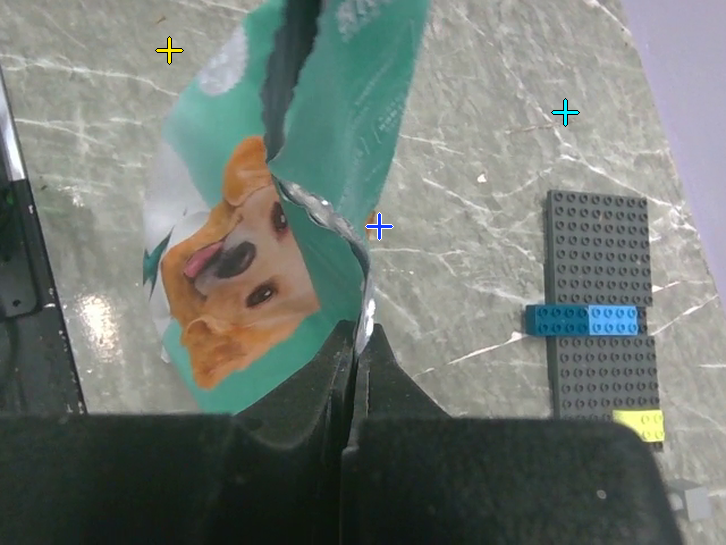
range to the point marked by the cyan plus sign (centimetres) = 57.8
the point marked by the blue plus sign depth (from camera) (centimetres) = 51.0
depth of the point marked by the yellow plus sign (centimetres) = 48.5
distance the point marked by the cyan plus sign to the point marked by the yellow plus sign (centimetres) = 44.3
